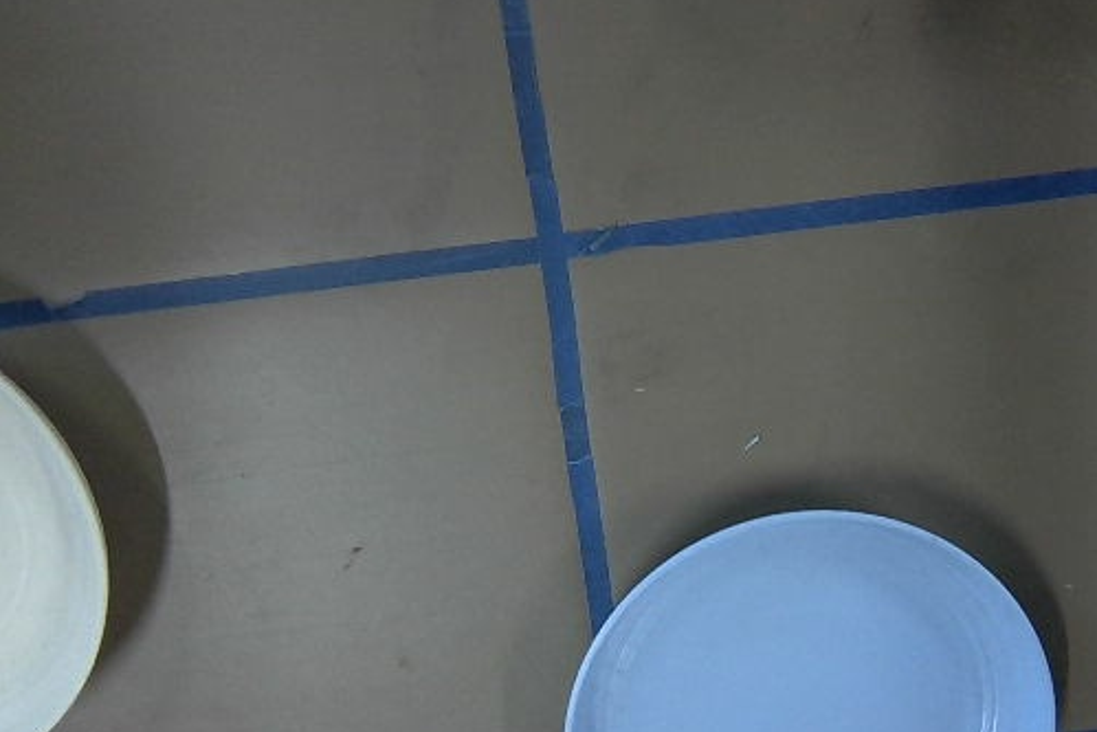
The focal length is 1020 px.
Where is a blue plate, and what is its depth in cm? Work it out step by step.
Position in the image: (812, 715)
Edge pixels: (566, 723), (1056, 723)
Apparent size = 1056 - 566 = 490 px
Physical size ≈ 20.0 cm
Distance = focal length * physical size / apparent size = 1020 * 20.0 / 490 = 41.6 cm
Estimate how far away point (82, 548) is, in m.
0.392
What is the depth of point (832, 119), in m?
0.380
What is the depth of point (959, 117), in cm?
38.2
